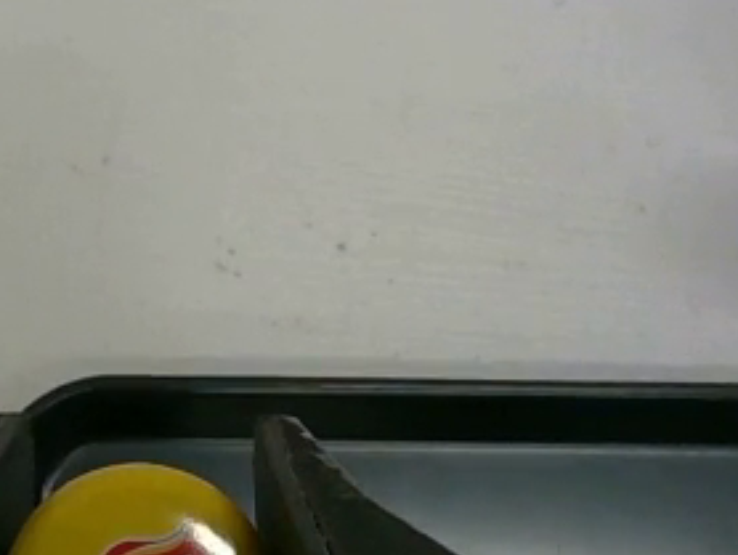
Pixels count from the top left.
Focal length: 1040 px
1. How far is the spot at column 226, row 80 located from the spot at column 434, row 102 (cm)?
About 8.0 cm
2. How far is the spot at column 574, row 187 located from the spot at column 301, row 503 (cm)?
About 32.0 cm
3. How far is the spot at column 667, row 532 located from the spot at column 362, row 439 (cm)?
About 10.5 cm
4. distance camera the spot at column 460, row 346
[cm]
About 37.4 cm
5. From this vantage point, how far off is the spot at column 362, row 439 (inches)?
About 13.8 in
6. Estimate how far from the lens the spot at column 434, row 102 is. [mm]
About 412 mm
